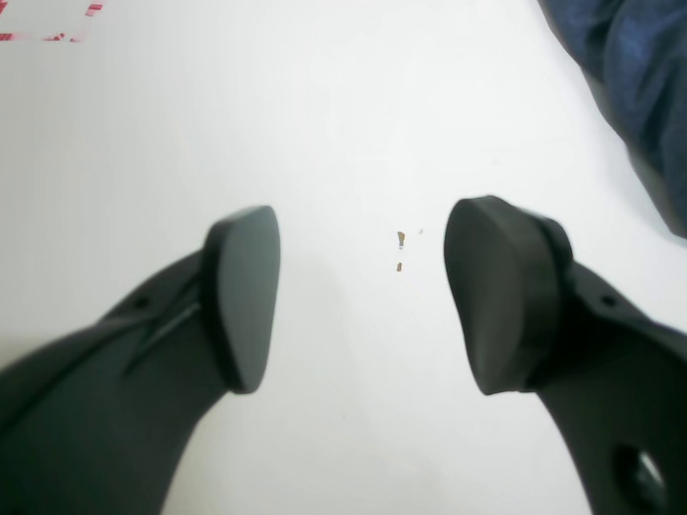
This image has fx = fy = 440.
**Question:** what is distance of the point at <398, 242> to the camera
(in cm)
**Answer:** Approx. 22.7 centimeters.

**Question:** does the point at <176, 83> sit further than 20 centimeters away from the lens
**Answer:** Yes.

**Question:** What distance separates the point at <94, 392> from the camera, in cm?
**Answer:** Approx. 6.6 centimeters.

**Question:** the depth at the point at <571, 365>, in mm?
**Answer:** Approx. 78 millimeters.

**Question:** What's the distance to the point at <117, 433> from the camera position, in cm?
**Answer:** Approx. 7.0 centimeters.

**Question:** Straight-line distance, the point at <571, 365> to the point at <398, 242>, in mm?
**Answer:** Approx. 152 millimeters.

